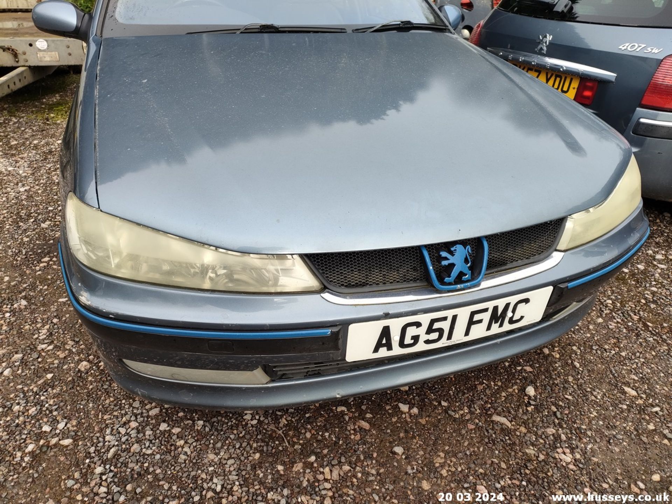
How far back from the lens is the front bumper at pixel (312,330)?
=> Roughly 167.2 cm.
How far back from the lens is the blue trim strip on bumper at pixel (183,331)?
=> Roughly 165.3 cm.
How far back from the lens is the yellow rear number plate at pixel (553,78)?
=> Roughly 329.0 cm.
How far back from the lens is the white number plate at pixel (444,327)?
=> Roughly 179.1 cm.
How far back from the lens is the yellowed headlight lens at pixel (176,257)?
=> Roughly 163.9 cm.
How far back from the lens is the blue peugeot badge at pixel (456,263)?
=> Roughly 173.1 cm.
